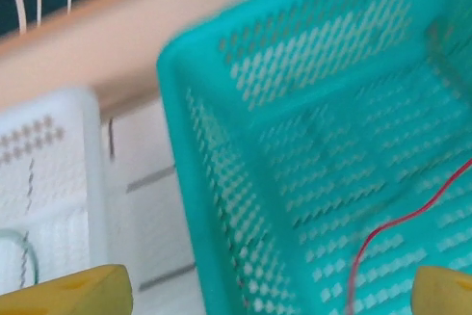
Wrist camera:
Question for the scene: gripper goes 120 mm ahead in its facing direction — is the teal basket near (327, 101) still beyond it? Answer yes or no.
yes
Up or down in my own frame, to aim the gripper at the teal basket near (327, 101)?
The gripper should go down.
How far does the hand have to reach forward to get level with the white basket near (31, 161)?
229 mm along the approach axis.
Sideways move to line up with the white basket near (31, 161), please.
Close to 214 mm left.
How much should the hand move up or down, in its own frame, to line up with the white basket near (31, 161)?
Move the gripper 93 mm down.
